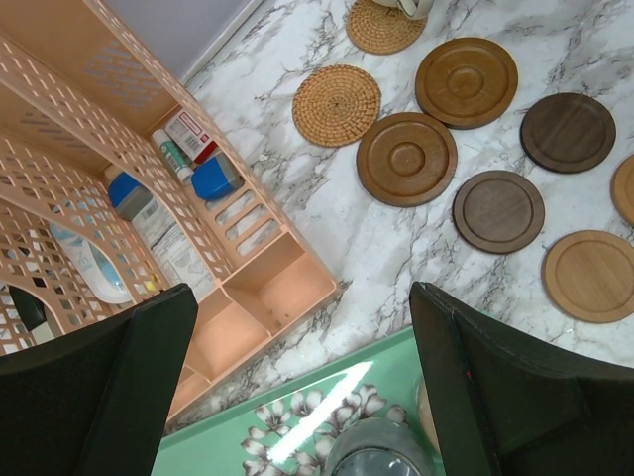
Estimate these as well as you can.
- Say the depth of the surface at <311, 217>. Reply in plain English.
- In this image, the depth of the surface at <311, 217> is roughly 0.447 m.
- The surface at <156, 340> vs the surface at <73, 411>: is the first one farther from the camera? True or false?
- true
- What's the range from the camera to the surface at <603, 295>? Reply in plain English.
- The distance from the camera to the surface at <603, 295> is 0.365 m.
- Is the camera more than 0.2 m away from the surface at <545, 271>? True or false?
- true
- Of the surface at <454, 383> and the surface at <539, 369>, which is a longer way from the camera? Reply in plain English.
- Comparing the surface at <539, 369> and the surface at <454, 383>, the more distant object is the surface at <454, 383>.
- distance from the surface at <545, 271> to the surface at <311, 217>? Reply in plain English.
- Measured in 3D, the distance from the surface at <545, 271> to the surface at <311, 217> is 0.248 m.
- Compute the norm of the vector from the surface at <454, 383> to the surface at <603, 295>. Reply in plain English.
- The Euclidean distance from the surface at <454, 383> to the surface at <603, 295> measures 0.352 m.
